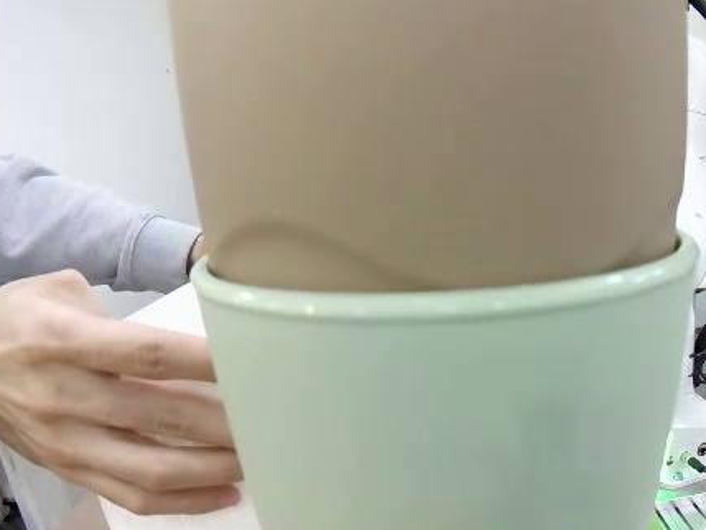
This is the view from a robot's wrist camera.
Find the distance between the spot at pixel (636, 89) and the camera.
about 6.0 centimetres

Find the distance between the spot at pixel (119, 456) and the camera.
about 22.1 centimetres

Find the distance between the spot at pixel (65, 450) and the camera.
about 22.3 centimetres

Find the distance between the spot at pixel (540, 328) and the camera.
about 6.0 centimetres

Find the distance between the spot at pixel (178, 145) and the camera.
about 350.0 centimetres

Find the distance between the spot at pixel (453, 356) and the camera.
about 6.1 centimetres

